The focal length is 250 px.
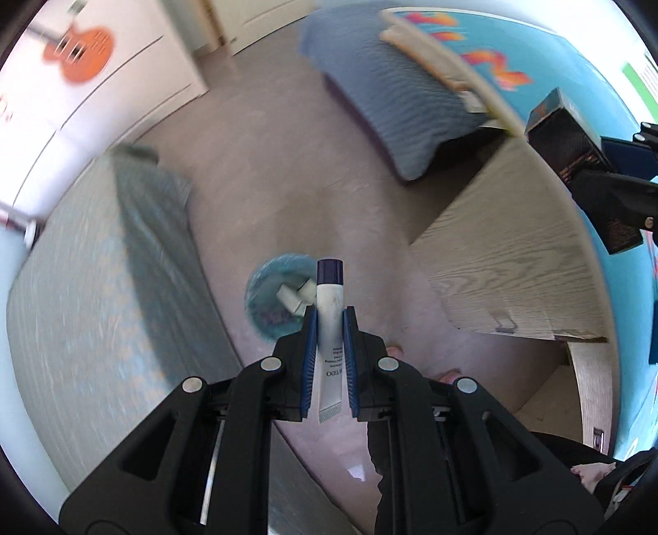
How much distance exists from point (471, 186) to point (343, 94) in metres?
0.80

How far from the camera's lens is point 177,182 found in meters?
0.85

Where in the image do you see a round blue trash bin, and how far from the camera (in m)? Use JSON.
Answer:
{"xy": [269, 296], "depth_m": 0.731}

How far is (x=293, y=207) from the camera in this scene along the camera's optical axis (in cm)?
94.8

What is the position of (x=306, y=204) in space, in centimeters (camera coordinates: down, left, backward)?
(-20.3, 9.4, -94.9)

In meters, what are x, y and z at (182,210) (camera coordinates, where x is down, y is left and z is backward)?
(-0.194, 0.604, -0.891)

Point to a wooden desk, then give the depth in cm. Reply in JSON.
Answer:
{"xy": [513, 255], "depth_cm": 35.9}

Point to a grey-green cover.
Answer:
(103, 268)

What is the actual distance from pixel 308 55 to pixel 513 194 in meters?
1.00

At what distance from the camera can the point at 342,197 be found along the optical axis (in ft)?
3.11

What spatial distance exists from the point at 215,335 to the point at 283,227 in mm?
460

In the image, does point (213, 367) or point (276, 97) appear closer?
point (213, 367)

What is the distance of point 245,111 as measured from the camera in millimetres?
1069

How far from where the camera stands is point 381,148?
3.065 ft

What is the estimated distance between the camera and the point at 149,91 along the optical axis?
895 millimetres

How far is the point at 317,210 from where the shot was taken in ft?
3.09

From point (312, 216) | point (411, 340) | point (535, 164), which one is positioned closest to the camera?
point (535, 164)

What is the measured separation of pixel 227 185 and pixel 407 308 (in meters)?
0.87

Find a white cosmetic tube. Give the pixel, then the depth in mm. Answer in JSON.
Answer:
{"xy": [329, 304], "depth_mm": 117}

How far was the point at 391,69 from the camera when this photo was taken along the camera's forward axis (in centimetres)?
55.0

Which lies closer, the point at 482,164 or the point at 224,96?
the point at 482,164
